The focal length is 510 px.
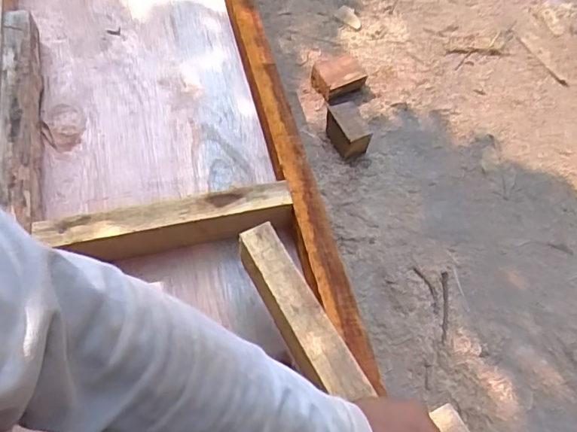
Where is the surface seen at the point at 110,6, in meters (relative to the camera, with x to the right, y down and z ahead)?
(-0.293, -0.345, 0.839)

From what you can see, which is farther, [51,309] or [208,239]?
[208,239]

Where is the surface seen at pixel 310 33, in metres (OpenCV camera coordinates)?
(0.040, -0.325, 0.908)

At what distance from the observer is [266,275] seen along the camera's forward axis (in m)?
0.499

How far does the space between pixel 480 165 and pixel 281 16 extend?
0.441m

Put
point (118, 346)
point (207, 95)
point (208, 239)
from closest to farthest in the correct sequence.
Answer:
1. point (118, 346)
2. point (208, 239)
3. point (207, 95)

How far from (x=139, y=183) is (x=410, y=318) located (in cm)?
39.4

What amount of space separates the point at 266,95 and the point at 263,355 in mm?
450

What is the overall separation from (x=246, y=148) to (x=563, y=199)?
0.473m

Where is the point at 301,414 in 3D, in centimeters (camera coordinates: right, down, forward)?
(0.9, 13.2, 33.9)

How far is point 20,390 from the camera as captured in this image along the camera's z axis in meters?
0.200

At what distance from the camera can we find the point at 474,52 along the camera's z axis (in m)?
0.900

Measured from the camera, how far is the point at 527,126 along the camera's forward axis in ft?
2.685

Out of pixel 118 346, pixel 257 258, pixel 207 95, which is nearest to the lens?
pixel 118 346

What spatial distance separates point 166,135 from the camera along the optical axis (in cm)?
72.0

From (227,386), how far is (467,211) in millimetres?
542

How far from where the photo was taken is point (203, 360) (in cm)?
28.4

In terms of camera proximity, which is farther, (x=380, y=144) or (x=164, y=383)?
(x=380, y=144)

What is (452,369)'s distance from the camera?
62.5cm

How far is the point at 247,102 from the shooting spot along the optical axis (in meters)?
0.754

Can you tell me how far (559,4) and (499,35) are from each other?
0.175 metres

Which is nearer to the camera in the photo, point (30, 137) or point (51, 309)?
point (51, 309)

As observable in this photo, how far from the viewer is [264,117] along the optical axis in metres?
0.693
